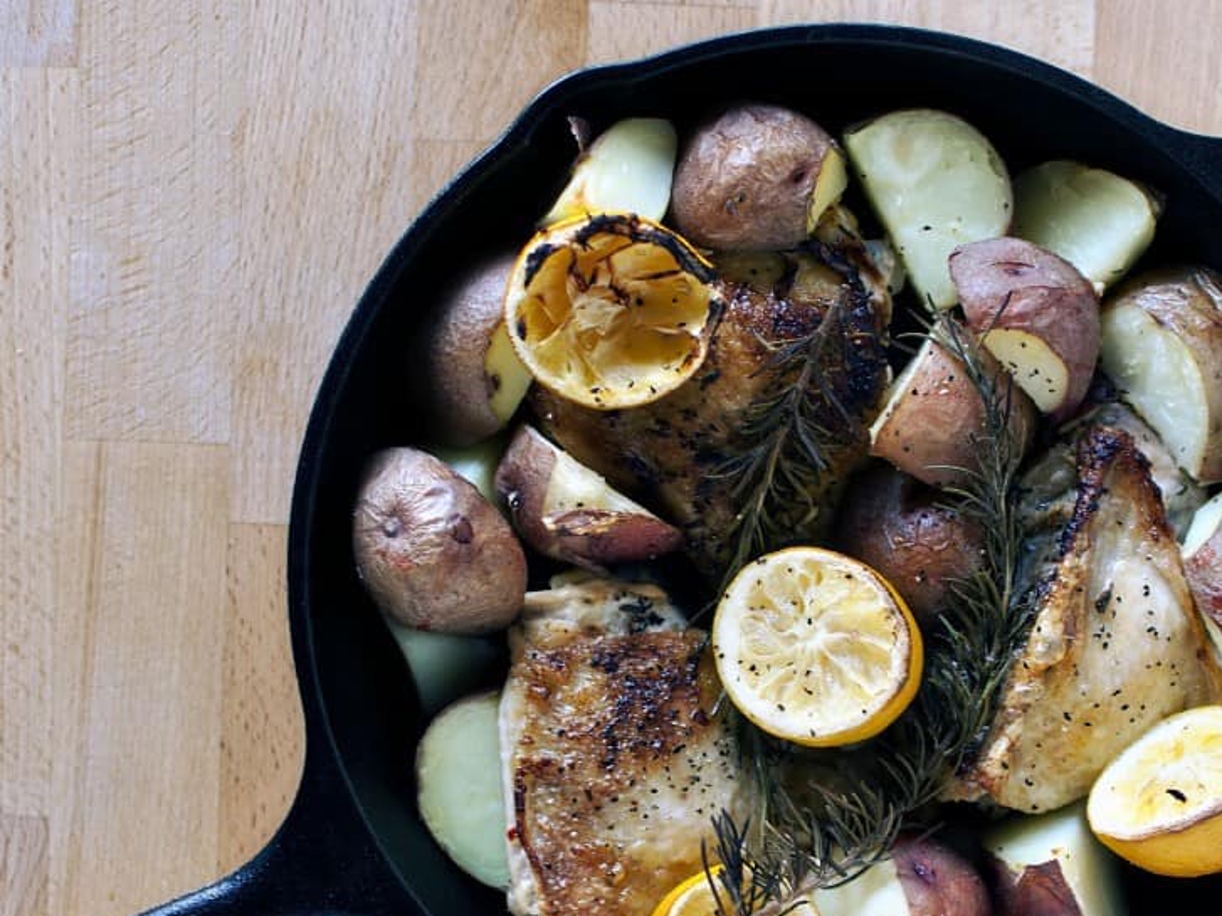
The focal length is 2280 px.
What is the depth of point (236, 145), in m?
0.673
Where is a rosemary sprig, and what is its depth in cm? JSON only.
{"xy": [915, 742], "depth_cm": 62.7}
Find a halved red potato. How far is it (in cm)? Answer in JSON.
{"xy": [1199, 372], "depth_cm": 60.8}
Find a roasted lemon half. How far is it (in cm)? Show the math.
Location: (612, 310)
Opposite edges: (505, 303), (718, 316)
Size in the image = √((718 − 505)² + (316 − 303)²) = 213 px
Real size ≈ 5.5 cm
Depth = focal length × real size / size in the image = 2280 × 5.5 / 213 = 58.9 cm
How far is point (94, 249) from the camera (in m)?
0.678
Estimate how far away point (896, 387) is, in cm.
61.3
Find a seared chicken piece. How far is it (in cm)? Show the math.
Location: (1100, 641)
Opposite edges: (1044, 809), (1147, 461)
Size in the image = √((1147 − 1044)² + (809 − 461)²) = 363 px
Real size ≈ 9.7 cm
Depth = focal length × real size / size in the image = 2280 × 9.7 / 363 = 60.9 cm
